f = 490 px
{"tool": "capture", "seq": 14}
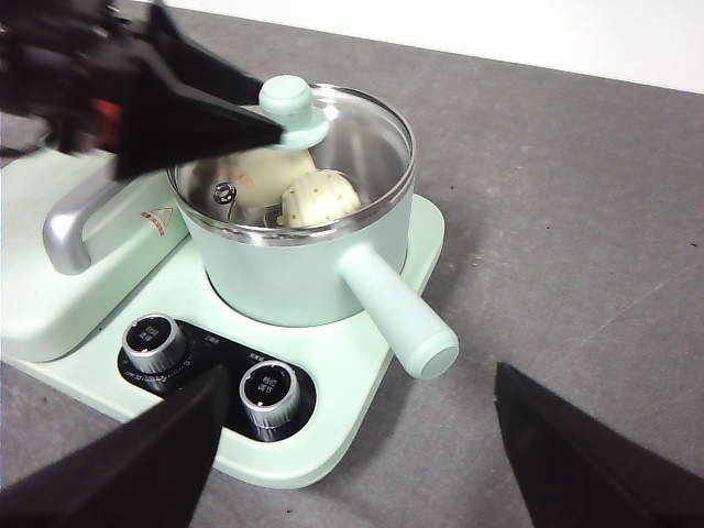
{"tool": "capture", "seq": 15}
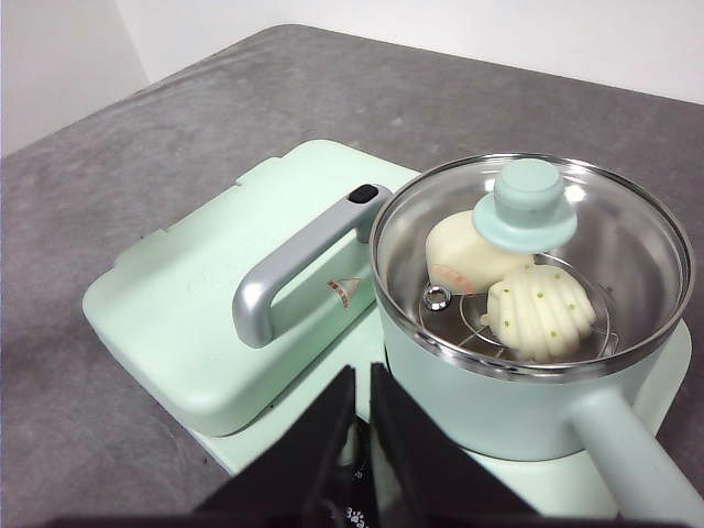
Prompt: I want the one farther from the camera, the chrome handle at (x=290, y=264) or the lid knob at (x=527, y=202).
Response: The chrome handle

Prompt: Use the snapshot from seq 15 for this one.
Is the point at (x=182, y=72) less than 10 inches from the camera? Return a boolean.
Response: False

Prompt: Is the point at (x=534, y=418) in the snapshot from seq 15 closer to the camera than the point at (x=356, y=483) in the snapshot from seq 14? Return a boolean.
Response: True

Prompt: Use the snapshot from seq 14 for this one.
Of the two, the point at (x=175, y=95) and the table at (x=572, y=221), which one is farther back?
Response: The table at (x=572, y=221)

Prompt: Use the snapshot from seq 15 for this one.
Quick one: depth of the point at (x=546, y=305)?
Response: 10.2 inches

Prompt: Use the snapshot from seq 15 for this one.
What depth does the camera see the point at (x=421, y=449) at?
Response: 3.2 inches

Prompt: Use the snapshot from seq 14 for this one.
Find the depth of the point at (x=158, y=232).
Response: 14.2 inches

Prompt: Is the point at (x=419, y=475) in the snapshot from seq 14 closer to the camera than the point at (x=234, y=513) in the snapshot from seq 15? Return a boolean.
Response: False

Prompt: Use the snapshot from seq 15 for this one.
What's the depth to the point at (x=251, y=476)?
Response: 2.9 inches

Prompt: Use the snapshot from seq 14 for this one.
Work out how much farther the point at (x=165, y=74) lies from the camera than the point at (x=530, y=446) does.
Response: 5.4 inches

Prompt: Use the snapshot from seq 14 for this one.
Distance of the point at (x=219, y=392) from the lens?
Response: 4.6 inches

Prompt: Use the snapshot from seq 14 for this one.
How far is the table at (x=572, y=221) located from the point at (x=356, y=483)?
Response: 12.5 inches

